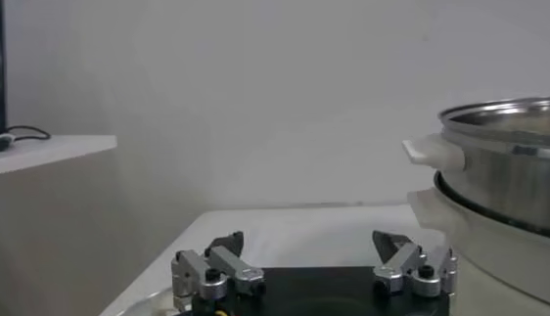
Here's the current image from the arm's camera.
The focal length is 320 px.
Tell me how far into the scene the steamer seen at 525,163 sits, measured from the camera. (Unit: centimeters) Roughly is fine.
21 centimeters.

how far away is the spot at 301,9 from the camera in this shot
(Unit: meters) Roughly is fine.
0.61 meters.

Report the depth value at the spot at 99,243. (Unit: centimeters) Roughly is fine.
82 centimeters.

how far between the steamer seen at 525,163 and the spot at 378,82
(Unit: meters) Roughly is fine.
0.43 meters.

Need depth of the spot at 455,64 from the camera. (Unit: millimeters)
581 millimeters.

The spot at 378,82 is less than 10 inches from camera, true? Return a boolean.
False

